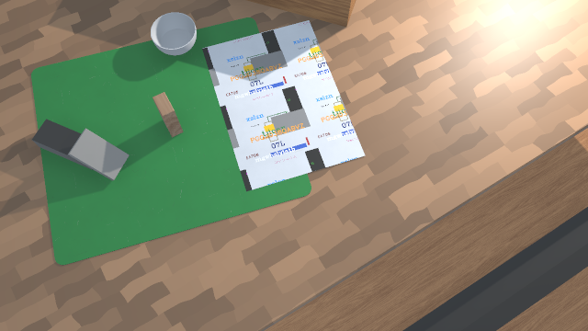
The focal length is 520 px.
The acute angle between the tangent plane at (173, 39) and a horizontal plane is 0 deg.
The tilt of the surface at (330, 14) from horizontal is 90 deg.
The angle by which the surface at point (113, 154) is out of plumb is 54 deg.
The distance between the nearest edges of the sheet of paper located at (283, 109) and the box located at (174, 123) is 7.3 centimeters.
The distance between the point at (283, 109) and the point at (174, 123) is 19.1 centimeters.
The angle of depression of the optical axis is 67 deg.
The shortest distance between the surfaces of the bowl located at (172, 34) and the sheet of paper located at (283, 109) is 1.8 centimeters.
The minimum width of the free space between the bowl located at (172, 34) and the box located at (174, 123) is 10.8 centimeters.
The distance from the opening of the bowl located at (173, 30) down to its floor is 3.2 centimeters.
